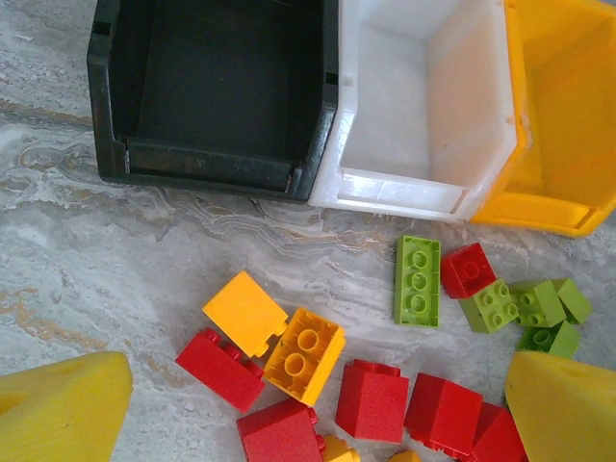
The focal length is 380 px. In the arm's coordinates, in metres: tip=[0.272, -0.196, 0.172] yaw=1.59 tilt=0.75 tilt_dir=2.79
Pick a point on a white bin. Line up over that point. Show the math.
White bin: at (422, 139)
Where the gripper would land: (243, 347)
Offset right in the picture ≈ 0.142 m
Offset up in the picture ≈ 0.161 m
Picture right, in the arm's axes = (cos(yaw), sin(yaw)) = (cos(1.59), sin(1.59)) = (-0.019, 1.000)
Picture up, in the arm's axes = (-sin(yaw), cos(yaw)) = (-1.000, -0.019)
Move = offset right * picture right + offset up * picture up = 0.142 * (-0.019, 1.000) + 0.161 * (-1.000, -0.019) = (-0.164, 0.139) m
Target = tip + move = (0.272, -0.196) + (-0.164, 0.139) = (0.108, -0.057) m
Length of the move = sqrt((-0.164)^2 + 0.139^2) = 0.215 m
Lined up before moving (within 0.02 m)? 0.215 >= 0.02, so no
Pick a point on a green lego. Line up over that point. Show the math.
Green lego: at (535, 297)
Where the gripper would land: (243, 347)
Offset right in the picture ≈ 0.214 m
Offset up in the picture ≈ 0.032 m
Picture right, in the arm's axes = (cos(yaw), sin(yaw)) = (cos(1.59), sin(1.59)) = (-0.019, 1.000)
Picture up, in the arm's axes = (-sin(yaw), cos(yaw)) = (-1.000, -0.019)
Move = offset right * picture right + offset up * picture up = 0.214 * (-0.019, 1.000) + 0.032 * (-1.000, -0.019) = (-0.036, 0.213) m
Target = tip + move = (0.272, -0.196) + (-0.036, 0.213) = (0.236, 0.017) m
Length of the move = sqrt((-0.036)^2 + 0.213^2) = 0.216 m
Lined up before moving (within 0.02 m)? 0.216 >= 0.02, so no
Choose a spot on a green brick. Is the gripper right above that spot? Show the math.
Green brick: at (418, 255)
Where the gripper would land: (243, 347)
Offset right in the picture ≈ 0.129 m
Offset up in the picture ≈ 0.063 m
Picture right, in the arm's axes = (cos(yaw), sin(yaw)) = (cos(1.59), sin(1.59)) = (-0.019, 1.000)
Picture up, in the arm's axes = (-sin(yaw), cos(yaw)) = (-1.000, -0.019)
Move = offset right * picture right + offset up * picture up = 0.129 * (-0.019, 1.000) + 0.063 * (-1.000, -0.019) = (-0.065, 0.128) m
Target = tip + move = (0.272, -0.196) + (-0.065, 0.128) = (0.207, -0.068) m
Length of the move = sqrt((-0.065)^2 + 0.128^2) = 0.144 m
Lined up (within 0.02 m)? 0.144 >= 0.02, so no
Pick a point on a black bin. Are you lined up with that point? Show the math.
Black bin: at (215, 91)
Where the gripper would land: (243, 347)
Offset right in the picture ≈ -0.025 m
Offset up in the picture ≈ 0.171 m
Picture right, in the arm's axes = (cos(yaw), sin(yaw)) = (cos(1.59), sin(1.59)) = (-0.019, 1.000)
Picture up, in the arm's axes = (-sin(yaw), cos(yaw)) = (-1.000, -0.019)
Move = offset right * picture right + offset up * picture up = -0.025 * (-0.019, 1.000) + 0.171 * (-1.000, -0.019) = (-0.171, -0.028) m
Target = tip + move = (0.272, -0.196) + (-0.171, -0.028) = (0.101, -0.224) m
Length of the move = sqrt((-0.171)^2 + (-0.028)^2) = 0.173 m
Lined up (within 0.02 m)? 0.173 >= 0.02, so no
